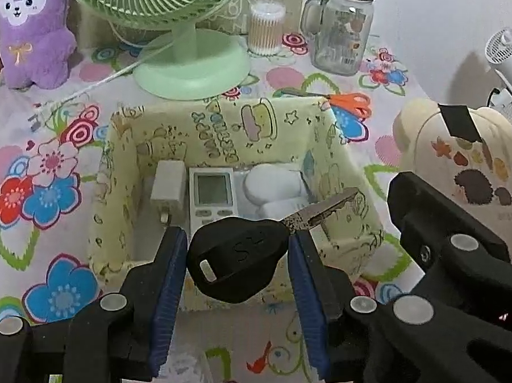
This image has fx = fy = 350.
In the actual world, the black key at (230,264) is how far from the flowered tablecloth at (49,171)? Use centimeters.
33.7 centimeters
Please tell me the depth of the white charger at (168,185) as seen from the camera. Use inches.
12.0 inches
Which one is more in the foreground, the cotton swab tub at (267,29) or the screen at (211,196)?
the screen
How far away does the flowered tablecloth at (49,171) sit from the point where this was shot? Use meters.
0.369 meters
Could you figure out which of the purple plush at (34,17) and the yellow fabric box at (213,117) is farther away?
the purple plush
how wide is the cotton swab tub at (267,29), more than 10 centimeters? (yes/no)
no
